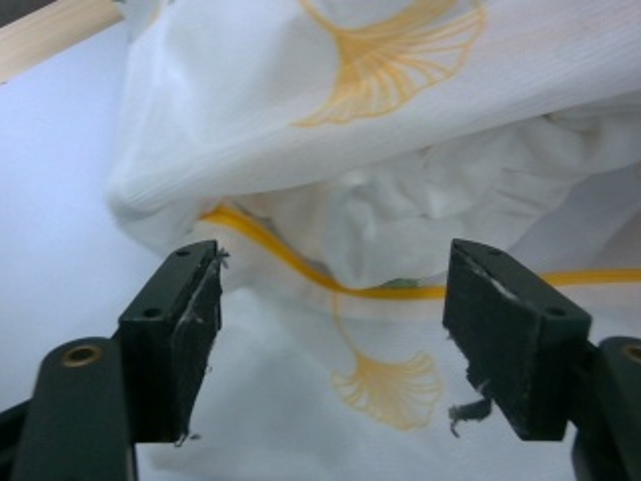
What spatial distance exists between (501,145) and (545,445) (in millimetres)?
111

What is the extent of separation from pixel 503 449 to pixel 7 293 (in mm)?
220

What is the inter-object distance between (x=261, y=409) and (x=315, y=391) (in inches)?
0.87

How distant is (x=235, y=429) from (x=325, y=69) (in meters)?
0.133

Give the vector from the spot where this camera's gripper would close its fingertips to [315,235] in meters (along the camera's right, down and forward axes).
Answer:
(-0.006, -0.009, 0.046)

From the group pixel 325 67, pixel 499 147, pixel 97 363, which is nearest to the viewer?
pixel 97 363

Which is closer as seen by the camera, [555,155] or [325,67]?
[325,67]

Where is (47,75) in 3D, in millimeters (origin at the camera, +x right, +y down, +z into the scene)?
(-172, -104, 264)

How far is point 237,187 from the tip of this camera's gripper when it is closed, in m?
0.038

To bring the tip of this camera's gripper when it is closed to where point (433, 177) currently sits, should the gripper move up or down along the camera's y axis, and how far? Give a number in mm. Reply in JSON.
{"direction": "up", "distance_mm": 30}

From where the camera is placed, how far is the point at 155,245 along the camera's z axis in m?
0.159

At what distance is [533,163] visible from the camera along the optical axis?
6.83 inches

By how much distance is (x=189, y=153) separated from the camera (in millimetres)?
129

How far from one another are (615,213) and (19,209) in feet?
0.958

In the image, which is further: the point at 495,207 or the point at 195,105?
the point at 495,207

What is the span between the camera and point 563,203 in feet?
0.686

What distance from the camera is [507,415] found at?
82 mm

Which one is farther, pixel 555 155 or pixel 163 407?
pixel 555 155

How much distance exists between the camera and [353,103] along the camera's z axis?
0.110 metres

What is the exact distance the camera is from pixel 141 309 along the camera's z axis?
0.235 feet

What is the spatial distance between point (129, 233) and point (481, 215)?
139mm

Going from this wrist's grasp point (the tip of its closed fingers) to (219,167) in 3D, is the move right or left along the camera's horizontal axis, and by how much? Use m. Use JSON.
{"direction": "left", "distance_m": 0.033}

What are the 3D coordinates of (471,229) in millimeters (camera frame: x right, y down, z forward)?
(63, -5, 185)

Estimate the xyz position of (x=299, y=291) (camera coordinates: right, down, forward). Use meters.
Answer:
(-0.009, 0.022, 0.185)

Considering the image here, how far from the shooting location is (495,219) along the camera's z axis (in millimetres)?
189

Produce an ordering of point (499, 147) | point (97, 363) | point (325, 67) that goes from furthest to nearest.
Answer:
point (499, 147) > point (325, 67) > point (97, 363)

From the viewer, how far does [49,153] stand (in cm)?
23.3
